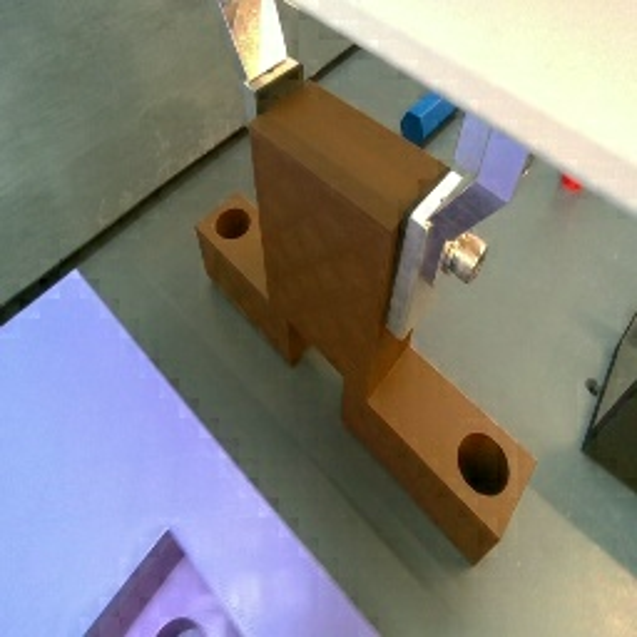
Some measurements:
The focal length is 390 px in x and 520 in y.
Measured in 3D, the distance from the spot at pixel column 38, row 573 to the spot at pixel column 237, row 177 is 22.4 cm.
Between the spot at pixel column 51, row 461 and the spot at pixel column 344, row 585, the one closer to the camera is the spot at pixel column 51, row 461.
The distance from the camera to the spot at pixel column 38, row 573 comes out to 10.9 cm.
The spot at pixel column 394, row 182 and the spot at pixel column 551, row 265 are 16.5 cm apart.
